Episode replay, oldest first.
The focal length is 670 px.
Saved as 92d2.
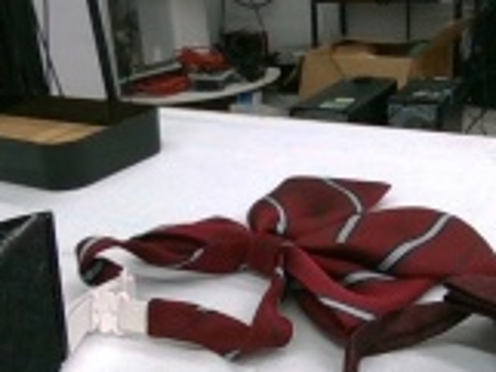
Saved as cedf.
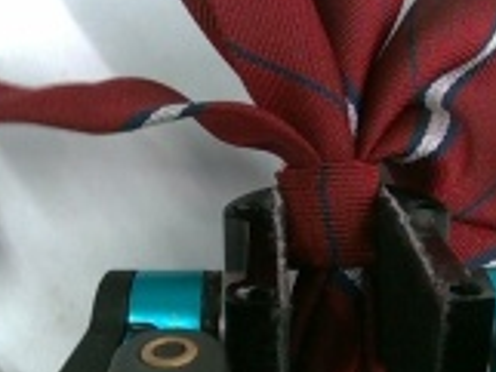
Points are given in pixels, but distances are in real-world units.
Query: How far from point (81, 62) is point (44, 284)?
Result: Around 4.3 centimeters.
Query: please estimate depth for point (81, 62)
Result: Around 13.1 centimeters.
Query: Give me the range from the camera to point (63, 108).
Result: Around 8.9 centimeters.
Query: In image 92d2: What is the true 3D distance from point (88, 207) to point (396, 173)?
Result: Around 17.5 centimeters.
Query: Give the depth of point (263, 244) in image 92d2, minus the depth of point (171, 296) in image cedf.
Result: 19.1 centimeters.
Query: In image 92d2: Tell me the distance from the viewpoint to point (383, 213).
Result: Around 30.1 centimeters.
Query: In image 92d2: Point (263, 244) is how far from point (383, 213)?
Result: Around 6.2 centimeters.
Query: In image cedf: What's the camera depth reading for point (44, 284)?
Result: Around 12.1 centimeters.
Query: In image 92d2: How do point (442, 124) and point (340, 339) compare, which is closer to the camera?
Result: Point (340, 339).
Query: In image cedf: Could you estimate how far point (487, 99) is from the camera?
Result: Around 10.1 centimeters.
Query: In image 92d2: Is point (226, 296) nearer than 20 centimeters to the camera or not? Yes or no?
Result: No.
